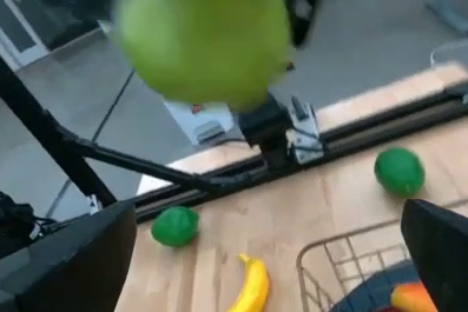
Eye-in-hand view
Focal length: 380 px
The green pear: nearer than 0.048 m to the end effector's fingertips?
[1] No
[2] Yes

1

